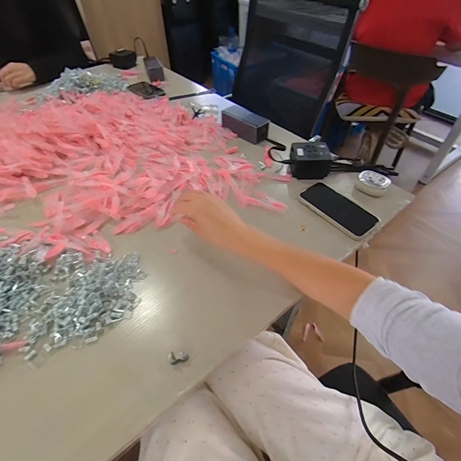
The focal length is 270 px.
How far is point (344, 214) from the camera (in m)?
0.52
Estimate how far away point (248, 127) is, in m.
0.69
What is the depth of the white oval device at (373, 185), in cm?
56.0
